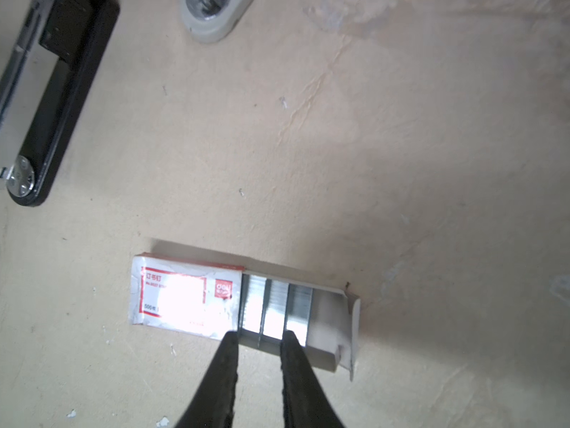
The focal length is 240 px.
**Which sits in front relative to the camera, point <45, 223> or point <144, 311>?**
point <144, 311>

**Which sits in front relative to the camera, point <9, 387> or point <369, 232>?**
point <369, 232>

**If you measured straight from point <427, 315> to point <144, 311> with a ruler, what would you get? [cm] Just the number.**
15.7

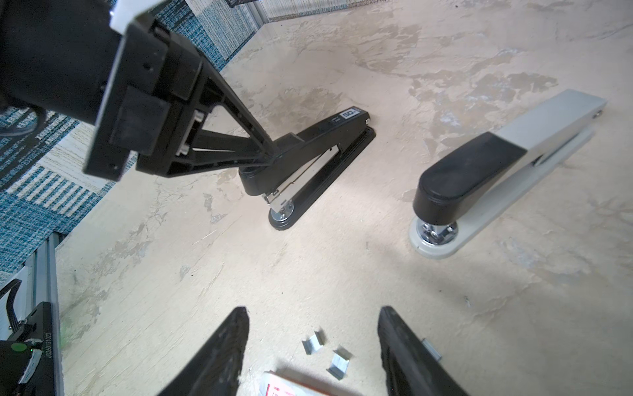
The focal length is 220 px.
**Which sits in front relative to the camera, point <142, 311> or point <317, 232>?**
point <317, 232>

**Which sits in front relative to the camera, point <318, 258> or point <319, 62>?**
point <318, 258>

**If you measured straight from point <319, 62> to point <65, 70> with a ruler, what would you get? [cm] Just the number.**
36.3

